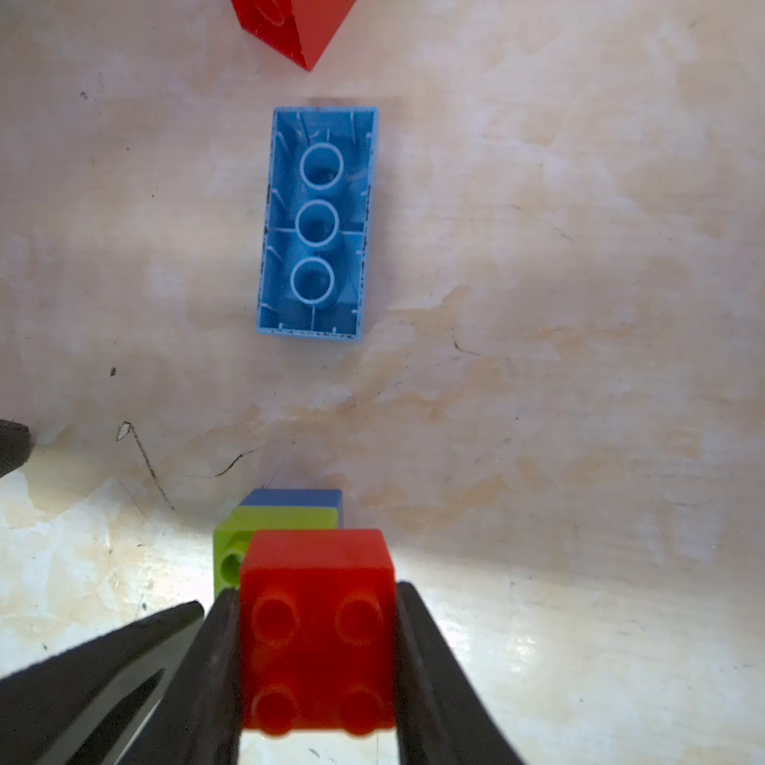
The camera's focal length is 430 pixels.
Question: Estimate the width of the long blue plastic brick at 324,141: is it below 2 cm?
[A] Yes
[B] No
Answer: B

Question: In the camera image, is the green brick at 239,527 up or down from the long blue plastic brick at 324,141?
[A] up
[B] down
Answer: B

